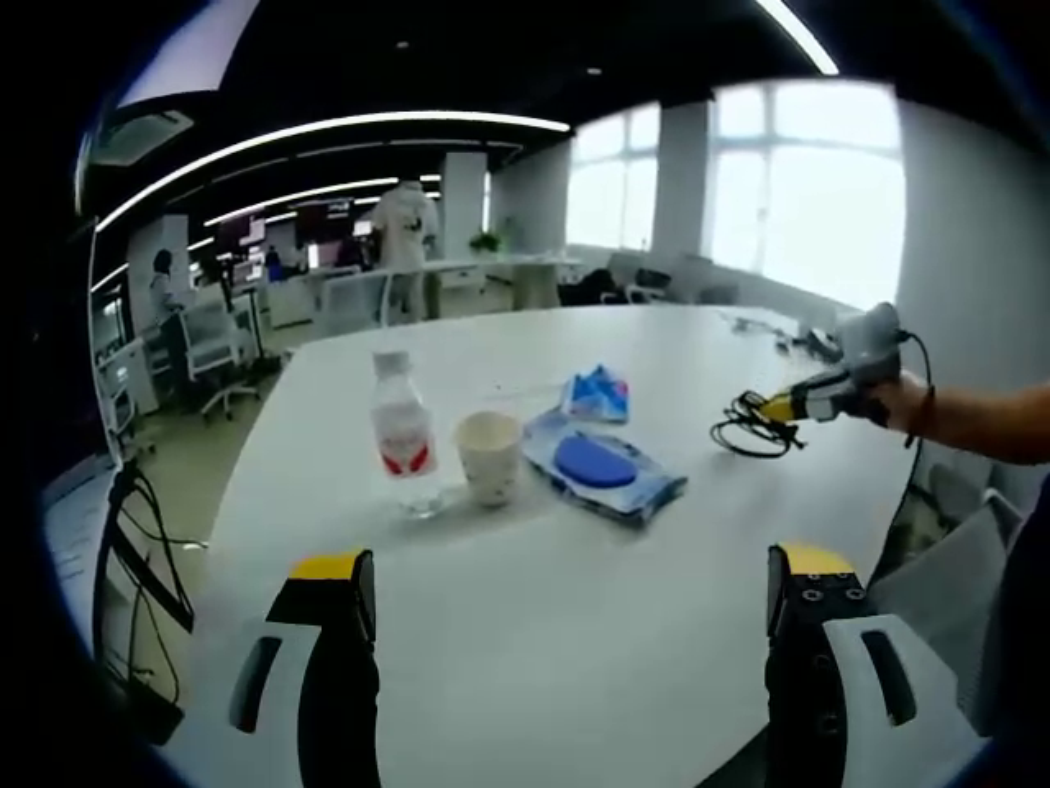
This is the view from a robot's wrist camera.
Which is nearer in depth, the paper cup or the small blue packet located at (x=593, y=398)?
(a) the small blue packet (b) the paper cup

b

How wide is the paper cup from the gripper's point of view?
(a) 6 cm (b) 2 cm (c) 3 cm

a

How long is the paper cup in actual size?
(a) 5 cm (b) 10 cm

b

